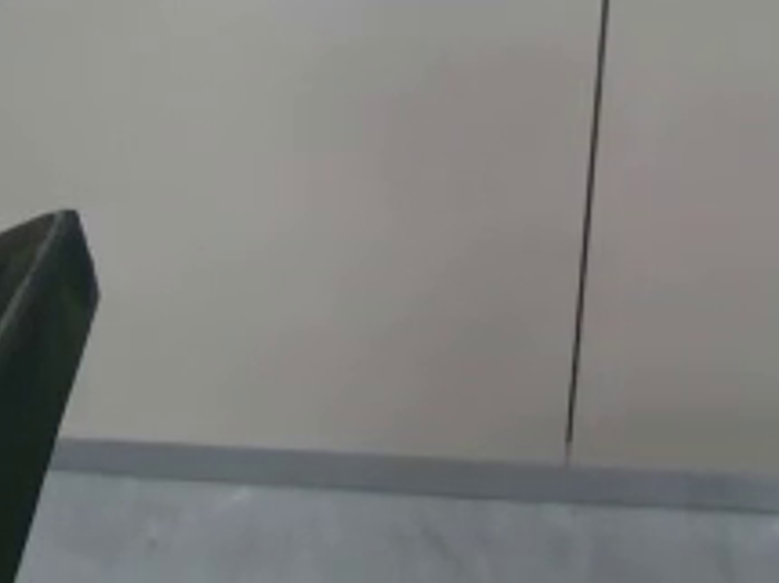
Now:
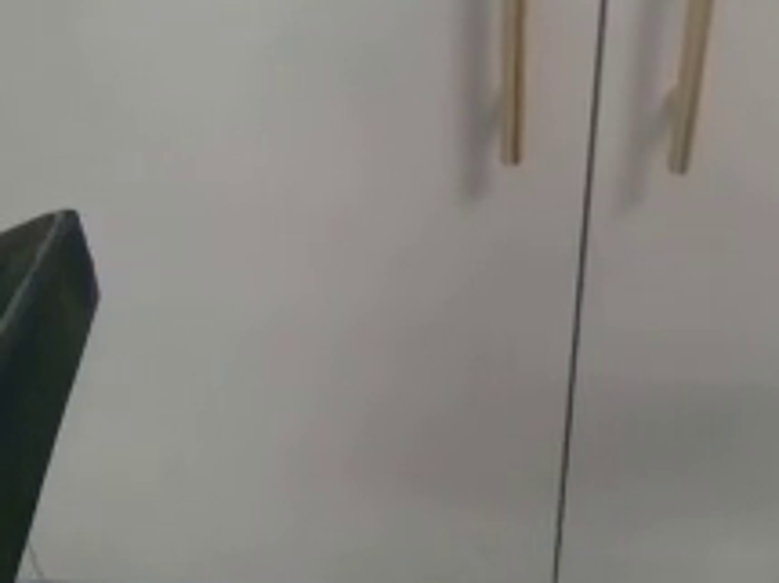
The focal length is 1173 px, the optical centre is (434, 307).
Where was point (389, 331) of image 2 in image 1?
[376, 70]
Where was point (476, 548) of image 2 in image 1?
[480, 379]
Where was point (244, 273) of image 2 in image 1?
out of view
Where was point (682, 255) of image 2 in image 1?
out of view
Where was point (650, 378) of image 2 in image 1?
[688, 133]
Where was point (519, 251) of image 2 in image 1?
out of view
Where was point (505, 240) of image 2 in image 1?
out of view
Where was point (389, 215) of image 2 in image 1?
out of view
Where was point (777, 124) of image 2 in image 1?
out of view
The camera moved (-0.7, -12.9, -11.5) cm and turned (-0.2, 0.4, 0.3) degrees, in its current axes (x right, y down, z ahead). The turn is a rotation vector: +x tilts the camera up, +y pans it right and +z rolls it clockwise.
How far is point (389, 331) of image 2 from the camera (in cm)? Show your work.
In image 1: (376, 70)
Lens distortion: small
Without the rotation = (376, 70) rotated by (0.2, -0.4, -0.3) degrees = (366, 66)
Shift in y = 66 - 331 = -265 px
Pixels from centre = 66 - 307 = -241 px
Depth = (focal length * move down - pixels from centre * move ahead) / shift = (1173 * (-12.9) - (-241) * (-11.5)) / (-265) = (-15131.7 - 2771.5) / (-265) = -17903.2 / (-265) = 67.6 cm
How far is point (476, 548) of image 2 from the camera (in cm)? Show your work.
In image 1: (480, 379)
Lens distortion: small
Without the rotation = (480, 379) rotated by (0.2, -0.4, -0.3) degrees = (472, 375)
Shift in y = 375 - 548 = -173 px
Pixels from centre = 375 - 307 = 68 px
Depth = (focal length * move down - pixels from centre * move ahead) / shift = (1173 * (-12.9) - 68 * (-11.5)) / (-173) = (-15131.7 - (-782)) / (-173) = -14349.7 / (-173) = 82.9 cm
